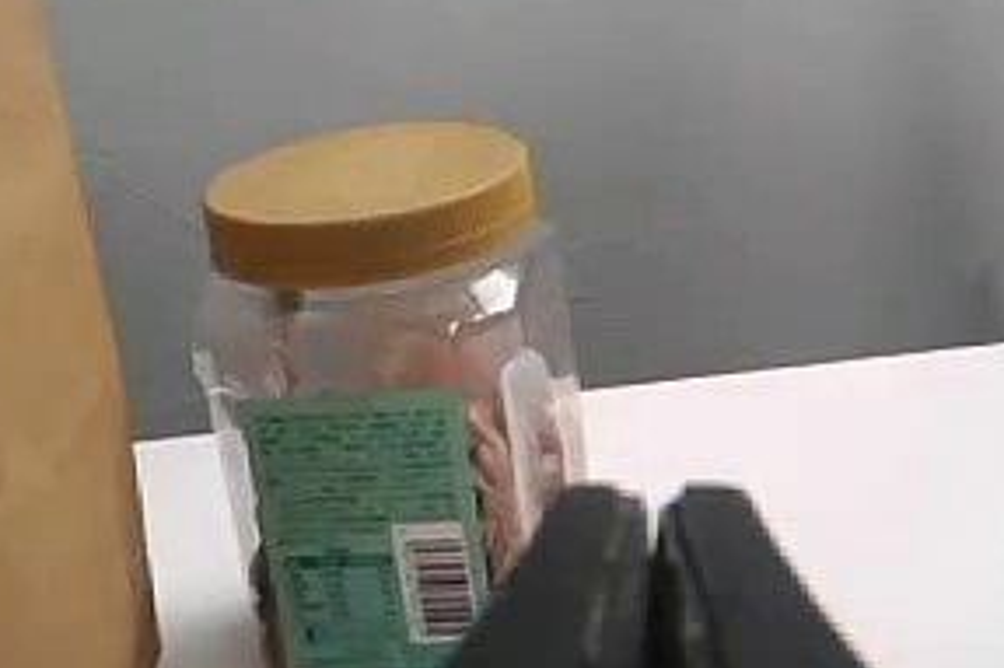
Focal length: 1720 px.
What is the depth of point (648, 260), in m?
0.931
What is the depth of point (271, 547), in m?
0.494
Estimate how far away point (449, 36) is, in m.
0.897
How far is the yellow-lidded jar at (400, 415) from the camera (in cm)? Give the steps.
Actual size ≈ 10.3 cm
Endpoints: (224, 458), (574, 374)
Size in pixels = √((574 - 224)² + (458 - 374)²) = 360 px
Distance from the camera = focal length · actual size / size in pixels = 1720 · 10.3 / 360 = 49.2 cm
